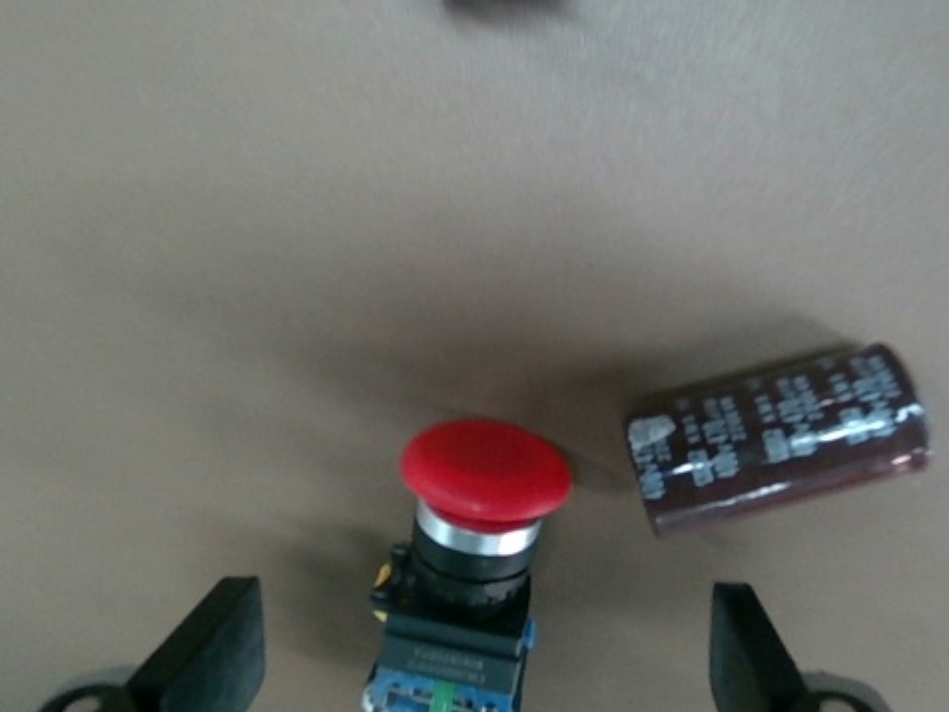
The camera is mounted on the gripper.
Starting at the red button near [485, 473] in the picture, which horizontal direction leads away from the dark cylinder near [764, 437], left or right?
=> left
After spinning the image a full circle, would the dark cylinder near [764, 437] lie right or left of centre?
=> right
